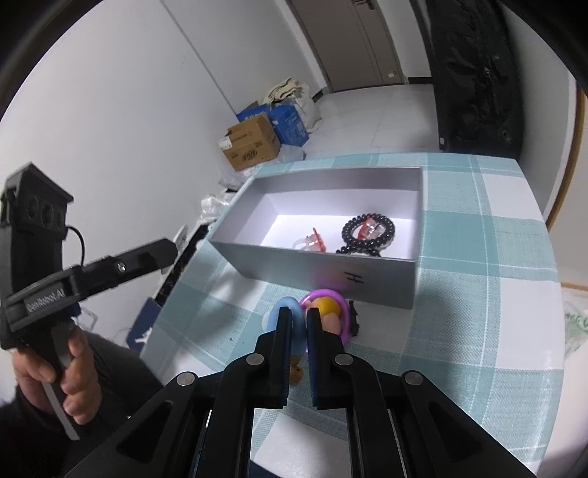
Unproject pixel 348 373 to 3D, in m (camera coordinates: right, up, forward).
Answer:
(0.017, -0.042, 0.071)

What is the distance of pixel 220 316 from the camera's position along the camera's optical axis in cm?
22.5

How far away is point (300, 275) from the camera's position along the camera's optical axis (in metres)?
0.18

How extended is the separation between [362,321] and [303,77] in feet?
7.78

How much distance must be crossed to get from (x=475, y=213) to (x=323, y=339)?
0.20m

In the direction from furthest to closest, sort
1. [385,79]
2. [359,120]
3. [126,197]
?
[385,79] → [359,120] → [126,197]

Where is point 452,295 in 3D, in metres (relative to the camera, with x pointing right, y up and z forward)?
(0.119, -0.031, 0.145)

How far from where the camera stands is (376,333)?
0.509 feet

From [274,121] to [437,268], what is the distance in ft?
4.11

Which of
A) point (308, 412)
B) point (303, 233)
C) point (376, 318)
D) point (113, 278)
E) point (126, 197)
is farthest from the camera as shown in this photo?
point (126, 197)

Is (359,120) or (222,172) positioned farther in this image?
(359,120)

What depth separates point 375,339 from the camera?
0.15 metres

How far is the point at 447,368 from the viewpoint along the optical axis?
11.6cm

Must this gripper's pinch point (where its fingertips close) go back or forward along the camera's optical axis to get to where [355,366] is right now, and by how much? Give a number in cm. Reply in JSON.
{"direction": "back", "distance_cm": 5.4}

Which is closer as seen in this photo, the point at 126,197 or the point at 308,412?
the point at 308,412

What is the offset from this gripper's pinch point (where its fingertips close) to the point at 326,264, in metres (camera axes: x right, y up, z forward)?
(0.017, 0.030, 0.020)

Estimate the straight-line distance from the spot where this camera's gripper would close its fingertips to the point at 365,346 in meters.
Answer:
0.06

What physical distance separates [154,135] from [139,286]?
705mm

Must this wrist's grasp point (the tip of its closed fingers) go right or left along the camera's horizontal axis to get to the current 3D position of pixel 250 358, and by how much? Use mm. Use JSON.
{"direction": "left", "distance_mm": 20}

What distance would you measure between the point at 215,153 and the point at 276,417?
4.193ft

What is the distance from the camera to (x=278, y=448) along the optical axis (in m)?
0.12

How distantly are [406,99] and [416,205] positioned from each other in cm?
181.2

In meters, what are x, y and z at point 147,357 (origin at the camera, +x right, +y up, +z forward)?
(-0.197, -0.132, 0.225)

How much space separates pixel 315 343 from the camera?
8.9 cm

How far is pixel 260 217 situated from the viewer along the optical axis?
0.26 meters

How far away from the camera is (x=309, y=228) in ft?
0.82

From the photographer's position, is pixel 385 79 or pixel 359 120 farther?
pixel 385 79
